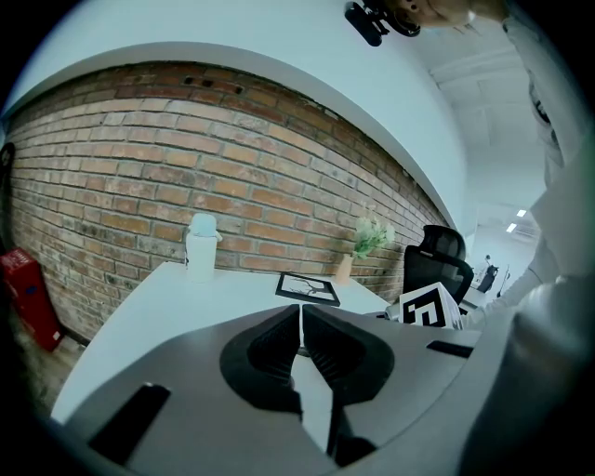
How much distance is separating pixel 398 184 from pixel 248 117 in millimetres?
841

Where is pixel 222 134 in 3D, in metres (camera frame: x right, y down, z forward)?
(-0.240, -0.325, 0.353)

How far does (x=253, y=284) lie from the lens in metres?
0.409

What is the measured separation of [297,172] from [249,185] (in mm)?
173

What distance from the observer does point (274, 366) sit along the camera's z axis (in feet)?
0.206

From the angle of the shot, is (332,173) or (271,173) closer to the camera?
(271,173)

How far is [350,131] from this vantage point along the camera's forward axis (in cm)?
51.9

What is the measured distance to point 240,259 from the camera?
46.1 cm

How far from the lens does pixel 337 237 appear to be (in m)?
0.602

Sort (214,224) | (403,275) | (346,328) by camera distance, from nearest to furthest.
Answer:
(346,328) → (214,224) → (403,275)

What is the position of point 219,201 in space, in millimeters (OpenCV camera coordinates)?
(-246, -112, 398)

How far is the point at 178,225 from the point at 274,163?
1.218 ft

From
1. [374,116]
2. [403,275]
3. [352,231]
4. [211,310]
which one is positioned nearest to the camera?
[211,310]

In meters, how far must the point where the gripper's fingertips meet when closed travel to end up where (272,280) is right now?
0.382

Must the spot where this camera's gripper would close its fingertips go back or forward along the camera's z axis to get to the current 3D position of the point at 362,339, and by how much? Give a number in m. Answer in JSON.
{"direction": "back", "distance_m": 0.058}

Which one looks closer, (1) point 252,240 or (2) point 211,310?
(2) point 211,310

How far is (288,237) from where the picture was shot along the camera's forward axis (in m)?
0.514

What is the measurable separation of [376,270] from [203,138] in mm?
1014

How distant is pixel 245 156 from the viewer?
1.307 ft

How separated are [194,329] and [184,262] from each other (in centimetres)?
28.6

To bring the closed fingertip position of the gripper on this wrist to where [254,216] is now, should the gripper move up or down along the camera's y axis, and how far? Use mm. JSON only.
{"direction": "up", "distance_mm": 123}

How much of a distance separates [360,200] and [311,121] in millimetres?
397

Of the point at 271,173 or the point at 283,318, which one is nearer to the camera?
the point at 283,318

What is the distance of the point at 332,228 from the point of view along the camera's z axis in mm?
583

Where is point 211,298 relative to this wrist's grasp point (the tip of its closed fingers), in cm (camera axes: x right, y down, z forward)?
(-21.4, 9.3, 17.5)

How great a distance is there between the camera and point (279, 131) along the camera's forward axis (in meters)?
0.417

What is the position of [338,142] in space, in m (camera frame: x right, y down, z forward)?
(0.167, -0.394, 0.510)
